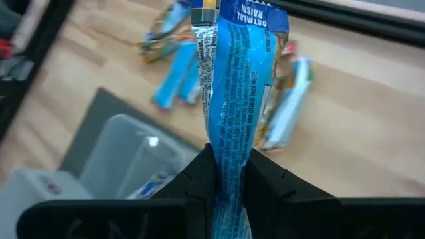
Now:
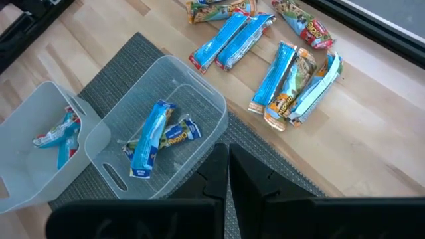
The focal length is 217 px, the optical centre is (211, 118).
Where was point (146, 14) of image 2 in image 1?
[104, 65]
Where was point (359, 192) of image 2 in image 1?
hidden
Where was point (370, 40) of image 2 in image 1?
[339, 28]
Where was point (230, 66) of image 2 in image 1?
[193, 101]
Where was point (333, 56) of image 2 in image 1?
[299, 62]
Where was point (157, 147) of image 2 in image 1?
hidden
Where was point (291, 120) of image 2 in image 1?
[269, 149]
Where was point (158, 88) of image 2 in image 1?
[125, 146]
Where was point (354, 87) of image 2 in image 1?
[335, 89]
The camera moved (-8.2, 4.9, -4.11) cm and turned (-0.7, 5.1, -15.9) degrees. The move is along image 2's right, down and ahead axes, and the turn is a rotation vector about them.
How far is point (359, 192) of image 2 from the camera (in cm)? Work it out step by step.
In image 1: hidden, so can't triangulate
Depth by eye ≈ 29.2 cm
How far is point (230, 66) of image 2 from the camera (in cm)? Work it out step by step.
In image 1: (193, 101)
Lens distortion: small
Without the rotation = (193, 101) rotated by (0.7, -5.1, 15.9) degrees = (179, 91)
Shift in x = 179 - 230 = -51 px
Pixels from centre = 179 - 211 = -32 px
Depth = (focal length · move right - pixels from centre · move ahead) / shift = (217 · (-8.2) - (-32) · (-4.11)) / (-51) = (-1779.4 - 131.52) / (-51) = -1910.92 / (-51) = 37.5 cm
